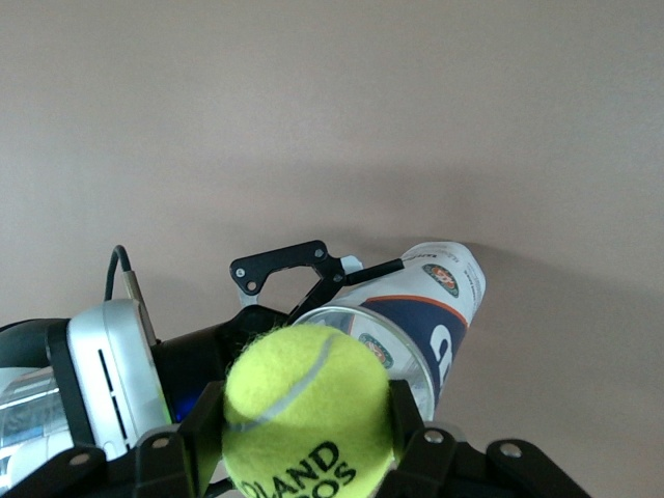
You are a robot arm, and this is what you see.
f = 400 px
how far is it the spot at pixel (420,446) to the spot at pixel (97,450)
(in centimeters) around 8.8 cm
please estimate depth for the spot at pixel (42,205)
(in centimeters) around 66.3 cm
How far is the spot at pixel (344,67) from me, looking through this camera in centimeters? around 37.2 cm
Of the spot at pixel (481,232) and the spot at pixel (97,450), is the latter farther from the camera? no
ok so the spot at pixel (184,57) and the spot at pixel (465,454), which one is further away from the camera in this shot the spot at pixel (184,57)
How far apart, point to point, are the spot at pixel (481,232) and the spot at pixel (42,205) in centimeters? around 69.5 cm
